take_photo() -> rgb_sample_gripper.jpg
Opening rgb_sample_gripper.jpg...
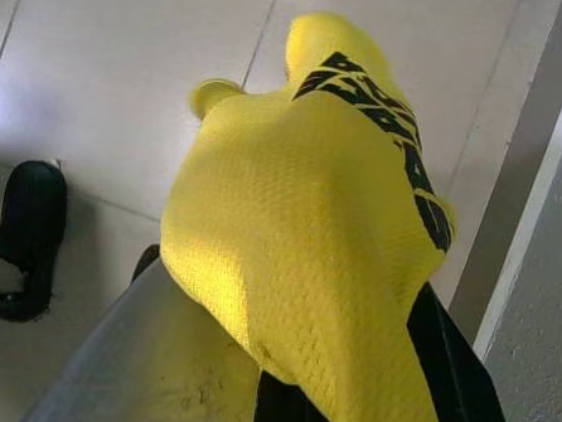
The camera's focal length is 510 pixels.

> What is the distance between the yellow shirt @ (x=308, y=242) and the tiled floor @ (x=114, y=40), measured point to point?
Close to 0.606 meters.
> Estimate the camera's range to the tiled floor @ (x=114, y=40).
0.600 meters or so.
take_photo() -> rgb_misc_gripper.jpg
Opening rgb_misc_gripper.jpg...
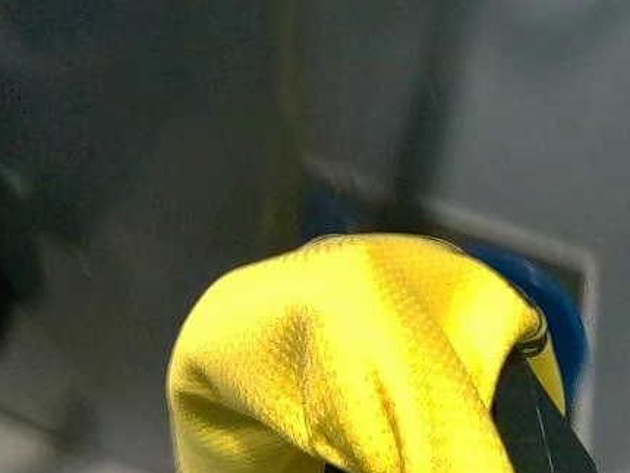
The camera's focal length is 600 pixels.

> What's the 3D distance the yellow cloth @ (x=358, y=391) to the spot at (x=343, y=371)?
My estimate is 0.003 meters.
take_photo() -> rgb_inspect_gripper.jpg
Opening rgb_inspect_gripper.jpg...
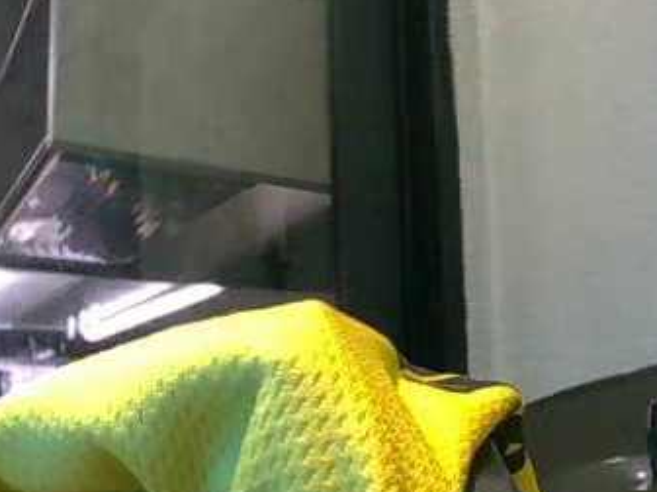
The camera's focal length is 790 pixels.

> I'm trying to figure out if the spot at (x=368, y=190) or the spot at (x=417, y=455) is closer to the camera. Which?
The closer one is the spot at (x=417, y=455).
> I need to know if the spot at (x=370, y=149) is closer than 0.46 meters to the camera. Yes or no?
no
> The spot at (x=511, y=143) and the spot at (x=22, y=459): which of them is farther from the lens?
The spot at (x=511, y=143).
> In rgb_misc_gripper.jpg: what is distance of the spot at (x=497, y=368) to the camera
Around 0.071 meters.
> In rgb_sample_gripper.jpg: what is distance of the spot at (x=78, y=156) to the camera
I'd say 0.619 meters.
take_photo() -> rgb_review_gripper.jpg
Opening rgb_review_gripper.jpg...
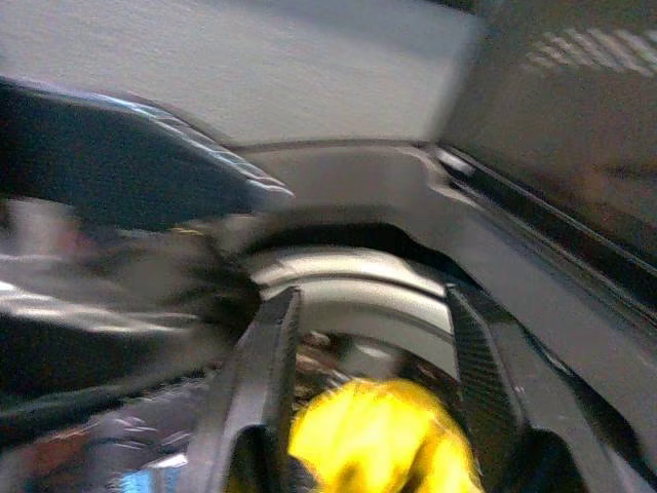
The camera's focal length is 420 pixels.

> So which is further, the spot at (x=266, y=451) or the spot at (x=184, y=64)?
I'd go with the spot at (x=184, y=64).
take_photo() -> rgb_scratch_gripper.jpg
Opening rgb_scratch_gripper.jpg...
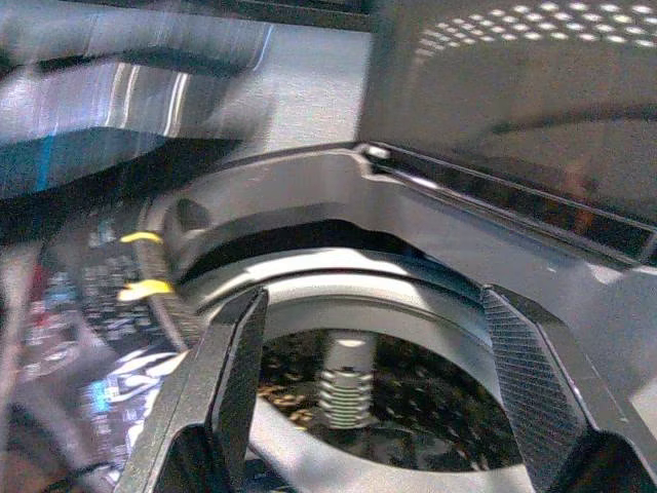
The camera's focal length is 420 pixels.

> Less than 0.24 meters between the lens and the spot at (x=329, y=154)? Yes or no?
no
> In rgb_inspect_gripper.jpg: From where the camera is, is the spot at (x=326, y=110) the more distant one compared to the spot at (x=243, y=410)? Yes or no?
yes
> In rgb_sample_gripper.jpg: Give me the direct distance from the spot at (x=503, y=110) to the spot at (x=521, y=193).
Approximately 0.110 meters.
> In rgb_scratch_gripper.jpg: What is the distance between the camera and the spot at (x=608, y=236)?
The spot at (x=608, y=236) sits about 0.304 meters away.
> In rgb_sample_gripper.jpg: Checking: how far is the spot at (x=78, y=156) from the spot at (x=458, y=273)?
Looks like 0.487 meters.
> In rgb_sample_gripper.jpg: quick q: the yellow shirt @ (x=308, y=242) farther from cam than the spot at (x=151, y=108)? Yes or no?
no
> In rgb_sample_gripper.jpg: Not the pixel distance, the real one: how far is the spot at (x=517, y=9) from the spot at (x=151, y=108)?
About 0.458 meters.
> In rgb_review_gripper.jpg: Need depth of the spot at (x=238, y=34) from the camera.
Its depth is about 0.466 meters.
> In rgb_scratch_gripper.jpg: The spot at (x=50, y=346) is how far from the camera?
About 0.192 meters.
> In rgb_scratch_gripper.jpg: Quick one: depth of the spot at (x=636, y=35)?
Somewhere near 0.285 meters.
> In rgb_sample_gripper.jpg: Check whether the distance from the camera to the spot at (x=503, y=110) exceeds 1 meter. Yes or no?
no
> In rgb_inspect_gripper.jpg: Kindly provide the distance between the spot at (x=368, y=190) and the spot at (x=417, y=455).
Best guess: 0.685 meters.
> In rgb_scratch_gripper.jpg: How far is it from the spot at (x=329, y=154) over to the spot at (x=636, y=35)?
Looks like 0.314 meters.
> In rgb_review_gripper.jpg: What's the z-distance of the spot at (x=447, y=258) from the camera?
0.454 meters or so.
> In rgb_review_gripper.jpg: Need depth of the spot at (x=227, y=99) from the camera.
It's 0.499 meters away.
